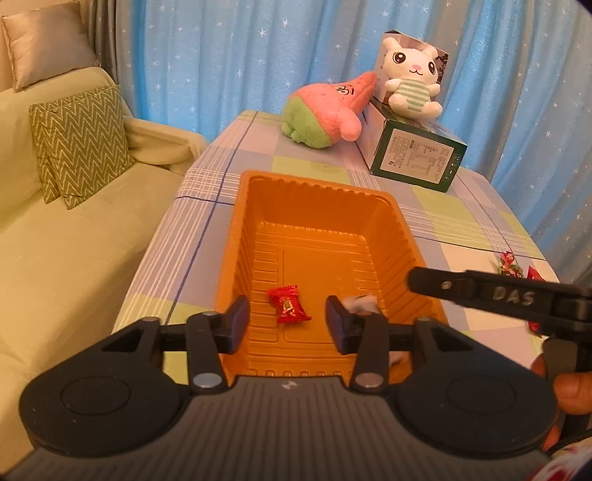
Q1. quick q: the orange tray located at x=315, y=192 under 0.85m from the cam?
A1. yes

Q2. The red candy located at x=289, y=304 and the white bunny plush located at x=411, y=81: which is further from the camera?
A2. white bunny plush

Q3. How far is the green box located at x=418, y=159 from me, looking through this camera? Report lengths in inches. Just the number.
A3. 21

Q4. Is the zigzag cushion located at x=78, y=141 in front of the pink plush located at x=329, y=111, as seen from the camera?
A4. no

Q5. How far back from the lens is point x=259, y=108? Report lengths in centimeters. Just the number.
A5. 93

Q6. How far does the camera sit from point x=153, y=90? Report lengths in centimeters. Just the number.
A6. 103

